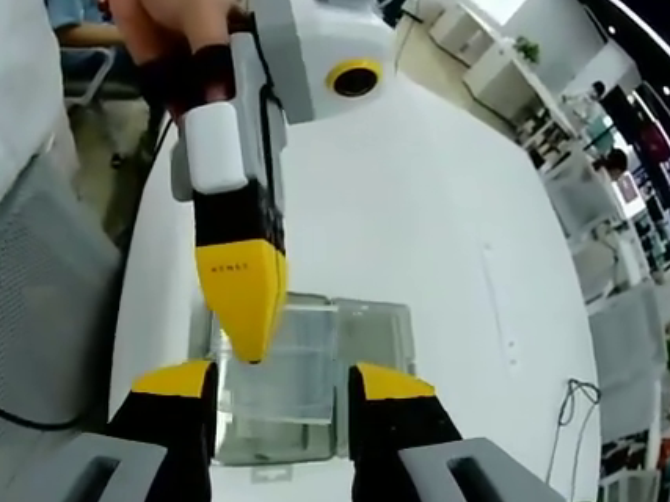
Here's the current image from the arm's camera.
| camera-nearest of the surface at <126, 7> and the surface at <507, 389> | surface at <126, 7> |
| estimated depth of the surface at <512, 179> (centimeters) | 87.5 |
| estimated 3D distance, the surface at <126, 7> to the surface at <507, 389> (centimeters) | 66.3 |
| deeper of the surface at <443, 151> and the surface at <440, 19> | surface at <440, 19> |
